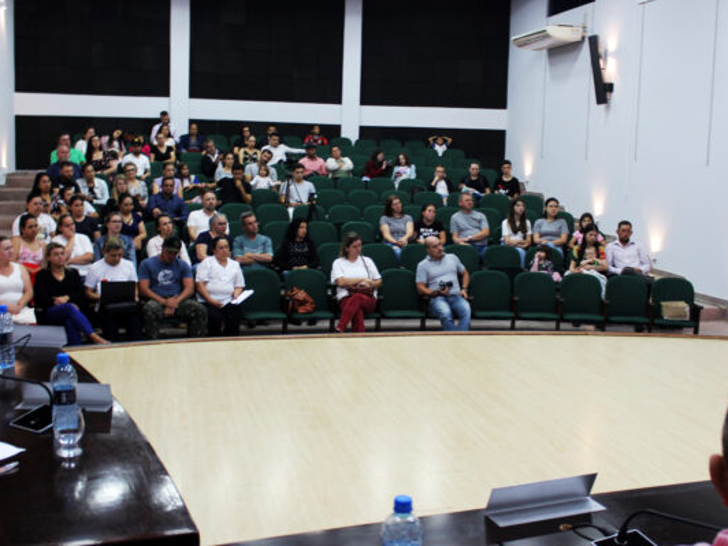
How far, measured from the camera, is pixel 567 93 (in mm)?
13031

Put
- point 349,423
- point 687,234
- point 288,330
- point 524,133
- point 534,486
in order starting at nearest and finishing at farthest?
point 534,486
point 349,423
point 288,330
point 687,234
point 524,133

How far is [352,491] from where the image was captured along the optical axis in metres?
3.20

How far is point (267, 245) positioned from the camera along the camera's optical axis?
807cm

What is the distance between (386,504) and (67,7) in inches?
522

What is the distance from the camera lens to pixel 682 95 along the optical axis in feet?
32.5

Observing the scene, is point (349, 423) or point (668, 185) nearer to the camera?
point (349, 423)

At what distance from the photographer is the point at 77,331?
6532mm

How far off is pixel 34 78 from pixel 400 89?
613 centimetres

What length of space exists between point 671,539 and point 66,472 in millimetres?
1577

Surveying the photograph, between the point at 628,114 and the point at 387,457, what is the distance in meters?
8.74

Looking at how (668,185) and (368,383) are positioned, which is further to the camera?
(668,185)

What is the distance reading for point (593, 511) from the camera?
6.95 feet

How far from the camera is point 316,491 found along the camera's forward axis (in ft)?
10.5

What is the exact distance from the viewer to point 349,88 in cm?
1536

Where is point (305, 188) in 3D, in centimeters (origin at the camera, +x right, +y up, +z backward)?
(-71, 104, -1063)

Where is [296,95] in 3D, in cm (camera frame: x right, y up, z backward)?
(-119, 312, -1524)

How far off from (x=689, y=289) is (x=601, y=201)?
4197 millimetres

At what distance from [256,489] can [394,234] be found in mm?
6028

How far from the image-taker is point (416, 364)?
4.92 meters

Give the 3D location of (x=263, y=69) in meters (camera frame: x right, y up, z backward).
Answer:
(-1.75, 3.54, -15.13)

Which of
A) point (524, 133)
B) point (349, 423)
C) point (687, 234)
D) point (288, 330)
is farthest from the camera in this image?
point (524, 133)

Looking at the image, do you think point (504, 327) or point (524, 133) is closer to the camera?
point (504, 327)
